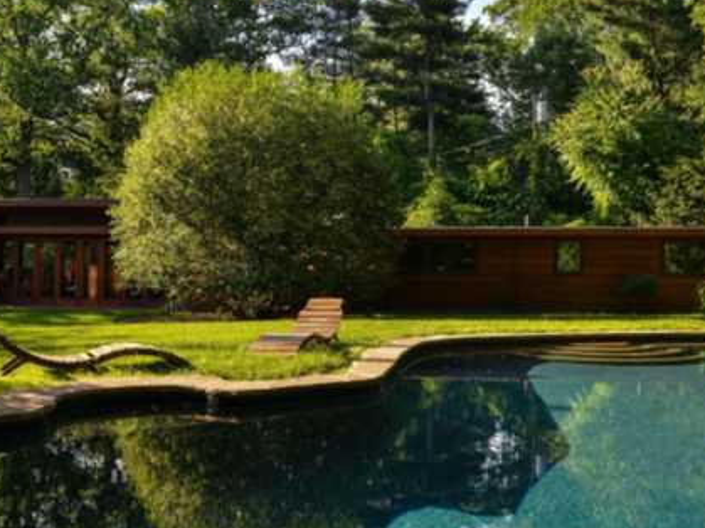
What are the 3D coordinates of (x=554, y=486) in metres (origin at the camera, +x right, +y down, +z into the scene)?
(1.77, 1.96, 6.84)

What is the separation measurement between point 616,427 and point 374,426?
2785mm

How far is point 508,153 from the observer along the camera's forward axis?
1471 inches

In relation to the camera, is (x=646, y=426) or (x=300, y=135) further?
(x=300, y=135)

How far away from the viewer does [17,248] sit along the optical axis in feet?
77.2

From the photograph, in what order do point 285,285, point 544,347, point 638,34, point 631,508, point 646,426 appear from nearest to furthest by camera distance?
point 631,508, point 646,426, point 544,347, point 285,285, point 638,34

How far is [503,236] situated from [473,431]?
41.7 feet

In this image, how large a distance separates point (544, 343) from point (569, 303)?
6813mm

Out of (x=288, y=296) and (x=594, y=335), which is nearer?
(x=594, y=335)

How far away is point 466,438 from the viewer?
28.5 ft

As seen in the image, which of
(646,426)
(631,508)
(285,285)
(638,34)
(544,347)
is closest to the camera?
(631,508)

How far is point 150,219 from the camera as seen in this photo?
62.9 ft

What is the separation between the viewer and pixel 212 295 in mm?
19279

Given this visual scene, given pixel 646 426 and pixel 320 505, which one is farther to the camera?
pixel 646 426

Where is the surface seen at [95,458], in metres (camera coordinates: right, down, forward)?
(-2.48, 1.87, 7.43)

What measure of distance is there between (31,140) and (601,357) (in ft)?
96.9

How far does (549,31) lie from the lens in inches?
1667

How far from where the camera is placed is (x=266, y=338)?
11.9 m

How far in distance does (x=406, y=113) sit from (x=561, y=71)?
9155 millimetres

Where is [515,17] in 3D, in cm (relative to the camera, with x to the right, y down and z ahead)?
(1021, -1543, 4803)

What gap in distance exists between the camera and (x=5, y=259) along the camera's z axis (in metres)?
24.1

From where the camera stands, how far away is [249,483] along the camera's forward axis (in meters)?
6.79

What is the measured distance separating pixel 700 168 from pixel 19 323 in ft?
82.2
